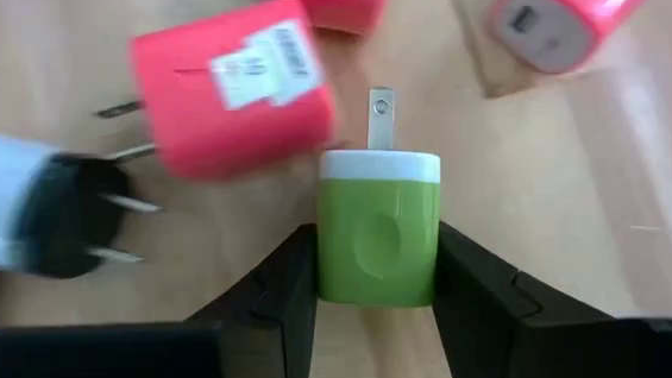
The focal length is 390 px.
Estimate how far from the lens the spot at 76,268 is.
Relative to the camera, the spot at 76,268 sits at a depth of 10.1 centimeters.

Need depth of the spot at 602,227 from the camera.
The camera is separated from the spot at 602,227 by 12.8 centimeters.

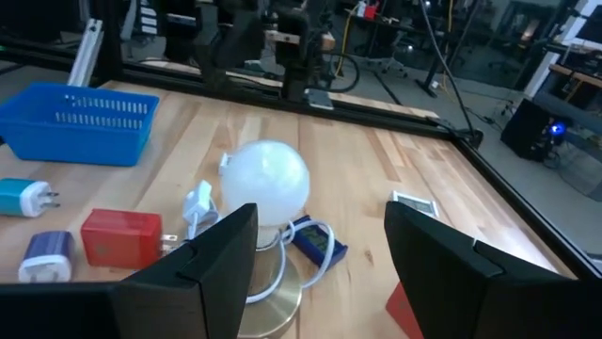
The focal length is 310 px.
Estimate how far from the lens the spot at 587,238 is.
Relative to the camera, the spot at 587,238 sits at a depth of 201.9 centimeters.

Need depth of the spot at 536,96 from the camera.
The camera is separated from the spot at 536,96 by 314.2 centimeters.

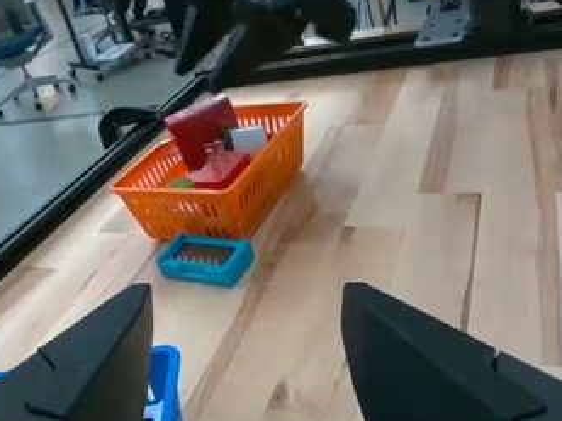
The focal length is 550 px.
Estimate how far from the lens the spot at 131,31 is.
Relative to the camera, the spot at 131,31 sits at a depth of 460.3 centimeters.

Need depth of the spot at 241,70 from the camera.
The camera is separated from the spot at 241,70 by 42.2 centimeters.

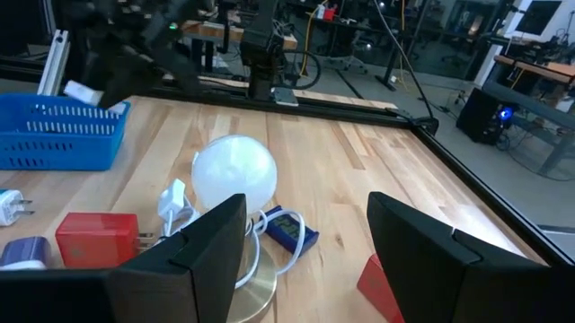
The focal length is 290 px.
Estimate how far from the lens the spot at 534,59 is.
Relative to the camera, the spot at 534,59 sits at a depth of 317.5 centimeters.

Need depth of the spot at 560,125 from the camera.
The camera is separated from the spot at 560,125 by 266.4 centimeters.

